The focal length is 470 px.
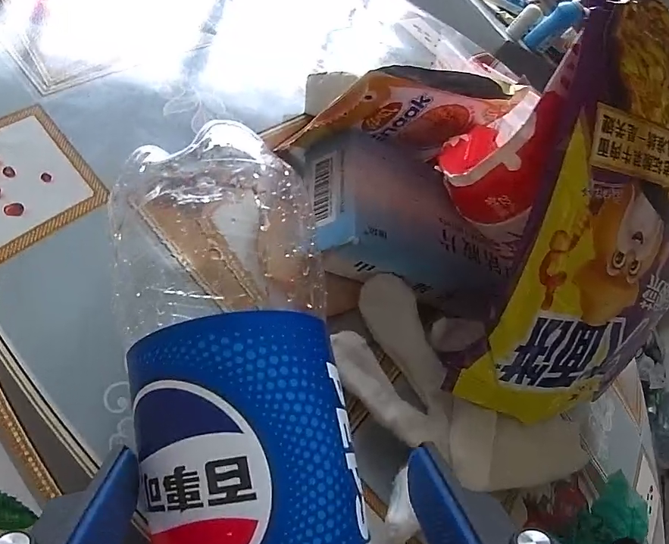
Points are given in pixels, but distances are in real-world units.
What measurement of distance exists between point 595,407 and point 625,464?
5.8 cm

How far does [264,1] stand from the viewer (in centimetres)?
35.1

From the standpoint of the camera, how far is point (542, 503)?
21.2 cm

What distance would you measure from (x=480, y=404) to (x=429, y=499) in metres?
0.109

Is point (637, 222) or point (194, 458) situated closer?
point (194, 458)

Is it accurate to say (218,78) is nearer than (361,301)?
No

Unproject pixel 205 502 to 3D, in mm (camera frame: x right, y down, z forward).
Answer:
(-27, 50, 89)

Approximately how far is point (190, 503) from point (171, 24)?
0.294 meters

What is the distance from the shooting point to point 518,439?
20.7 centimetres

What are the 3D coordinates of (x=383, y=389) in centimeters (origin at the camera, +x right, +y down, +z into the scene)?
(2.1, 4.8, 18.6)

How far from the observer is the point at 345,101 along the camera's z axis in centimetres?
20.1

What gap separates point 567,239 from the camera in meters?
0.164

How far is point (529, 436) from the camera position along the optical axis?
212 mm

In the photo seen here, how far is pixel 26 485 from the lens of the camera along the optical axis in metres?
0.111

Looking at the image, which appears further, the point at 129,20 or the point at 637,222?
the point at 129,20

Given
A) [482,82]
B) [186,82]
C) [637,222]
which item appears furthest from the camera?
[186,82]

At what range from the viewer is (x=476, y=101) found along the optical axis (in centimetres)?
21.1

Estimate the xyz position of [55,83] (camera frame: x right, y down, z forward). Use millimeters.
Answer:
(-135, -101, 191)

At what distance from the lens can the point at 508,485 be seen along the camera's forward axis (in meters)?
0.197

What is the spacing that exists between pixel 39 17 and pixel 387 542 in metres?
0.333

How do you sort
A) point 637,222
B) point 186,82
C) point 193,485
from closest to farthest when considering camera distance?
point 193,485
point 637,222
point 186,82

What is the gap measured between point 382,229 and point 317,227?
0.093 feet

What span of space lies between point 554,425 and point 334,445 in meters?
0.174
